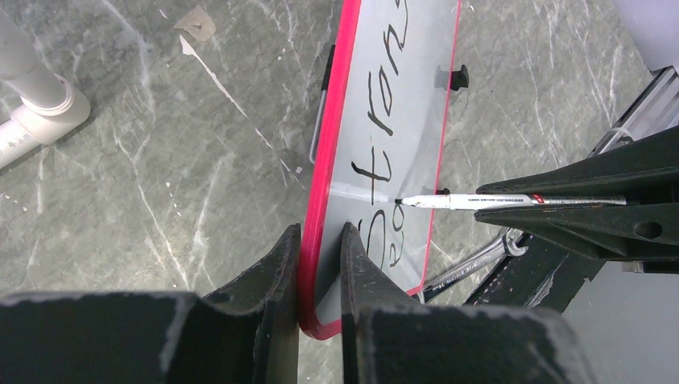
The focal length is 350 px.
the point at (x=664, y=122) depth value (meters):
0.585
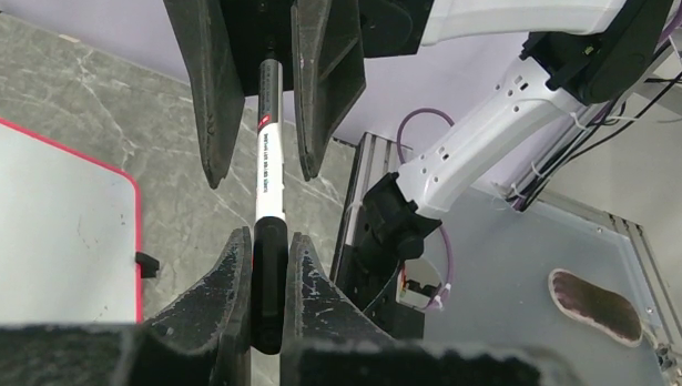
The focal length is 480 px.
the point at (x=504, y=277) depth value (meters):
0.756
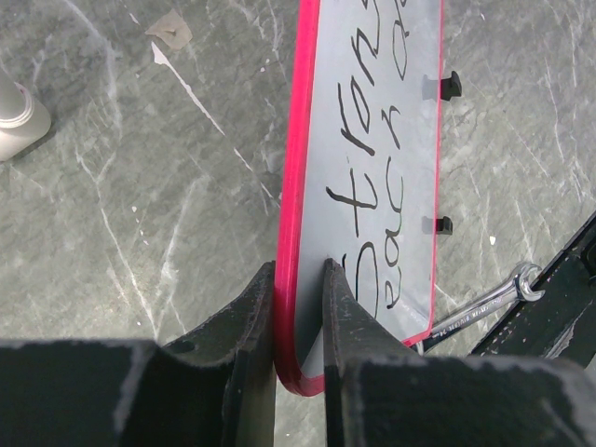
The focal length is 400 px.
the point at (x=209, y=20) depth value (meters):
0.374
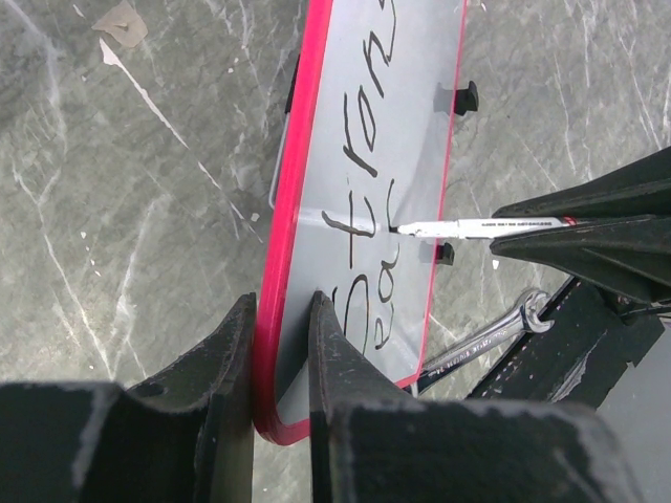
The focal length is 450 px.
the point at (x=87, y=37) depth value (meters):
0.322
